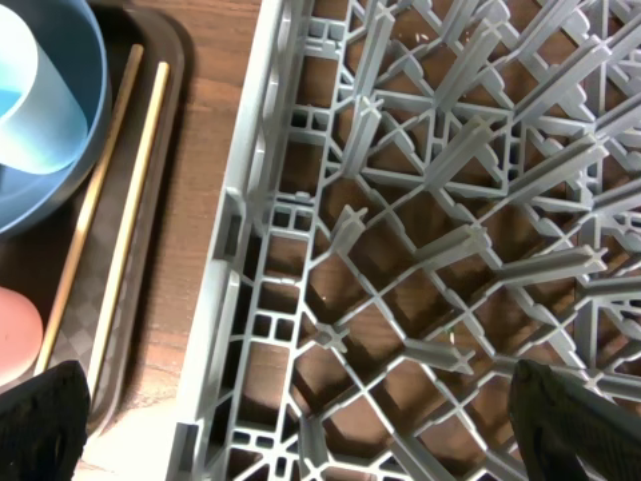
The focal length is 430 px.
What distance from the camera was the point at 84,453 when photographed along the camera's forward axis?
247mm

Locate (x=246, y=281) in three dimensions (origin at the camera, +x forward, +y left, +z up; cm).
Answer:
(24.9, 4.3, -2.3)

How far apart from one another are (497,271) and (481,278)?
0.01 meters

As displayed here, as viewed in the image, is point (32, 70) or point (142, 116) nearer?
point (32, 70)

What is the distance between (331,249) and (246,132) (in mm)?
102

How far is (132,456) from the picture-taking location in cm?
24.9

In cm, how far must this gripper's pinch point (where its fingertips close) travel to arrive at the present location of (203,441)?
11.0

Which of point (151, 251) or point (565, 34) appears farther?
point (565, 34)

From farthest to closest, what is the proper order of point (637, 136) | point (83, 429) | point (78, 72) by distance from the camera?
point (637, 136)
point (78, 72)
point (83, 429)

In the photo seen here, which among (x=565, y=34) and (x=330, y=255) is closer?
(x=330, y=255)

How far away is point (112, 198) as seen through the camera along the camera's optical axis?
27.8cm

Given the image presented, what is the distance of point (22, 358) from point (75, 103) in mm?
154

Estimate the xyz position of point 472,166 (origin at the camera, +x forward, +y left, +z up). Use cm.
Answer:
(29.1, -9.9, 4.9)

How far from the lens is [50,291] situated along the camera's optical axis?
262mm

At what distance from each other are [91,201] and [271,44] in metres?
0.16

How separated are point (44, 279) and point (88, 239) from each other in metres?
0.04

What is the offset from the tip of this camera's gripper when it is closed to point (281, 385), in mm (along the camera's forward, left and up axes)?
(165, 17, -52)

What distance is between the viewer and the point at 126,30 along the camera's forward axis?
0.30m

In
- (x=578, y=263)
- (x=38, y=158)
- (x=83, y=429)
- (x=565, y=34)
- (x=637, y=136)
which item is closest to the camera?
(x=83, y=429)

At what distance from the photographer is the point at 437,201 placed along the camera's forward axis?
0.938 feet

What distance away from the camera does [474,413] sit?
0.27 m

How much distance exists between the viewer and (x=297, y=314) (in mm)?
258

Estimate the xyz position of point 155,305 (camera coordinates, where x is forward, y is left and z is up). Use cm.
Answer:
(26.6, 10.4, -4.1)

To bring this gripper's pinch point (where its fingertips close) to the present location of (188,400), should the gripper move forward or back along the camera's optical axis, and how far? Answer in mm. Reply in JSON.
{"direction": "forward", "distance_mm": 69}

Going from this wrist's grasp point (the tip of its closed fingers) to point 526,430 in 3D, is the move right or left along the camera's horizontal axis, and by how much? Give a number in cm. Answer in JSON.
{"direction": "right", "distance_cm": 4.9}

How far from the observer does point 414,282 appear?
0.916 feet
